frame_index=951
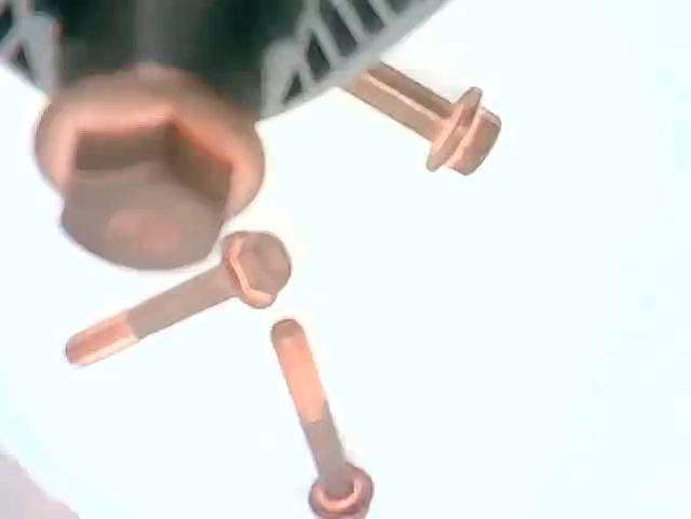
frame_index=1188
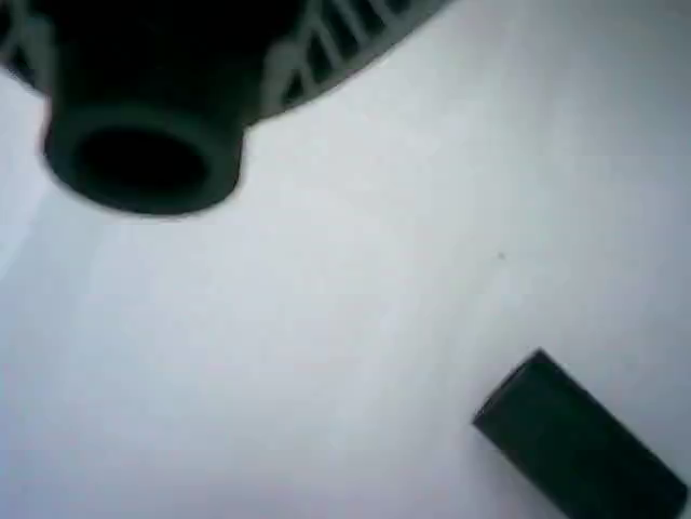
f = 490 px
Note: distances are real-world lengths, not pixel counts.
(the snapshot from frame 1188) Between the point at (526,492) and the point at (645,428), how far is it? 2.6 inches
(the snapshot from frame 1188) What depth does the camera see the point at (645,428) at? 9.5 inches
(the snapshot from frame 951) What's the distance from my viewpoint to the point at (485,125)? 4.2 inches
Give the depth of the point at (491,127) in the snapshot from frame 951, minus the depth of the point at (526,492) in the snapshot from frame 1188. -5.1 inches
